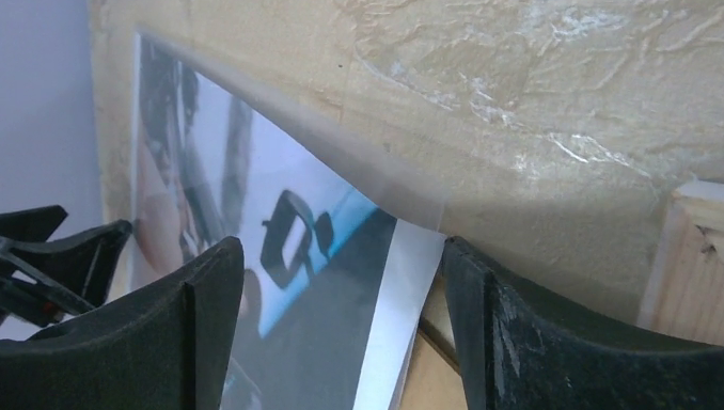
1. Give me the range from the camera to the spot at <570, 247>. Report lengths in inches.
5 in
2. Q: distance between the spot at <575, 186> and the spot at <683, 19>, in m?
0.04 m
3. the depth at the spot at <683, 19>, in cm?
10 cm
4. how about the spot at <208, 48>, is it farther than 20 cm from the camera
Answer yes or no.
yes
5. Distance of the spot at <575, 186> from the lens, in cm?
12 cm
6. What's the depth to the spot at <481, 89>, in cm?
14 cm
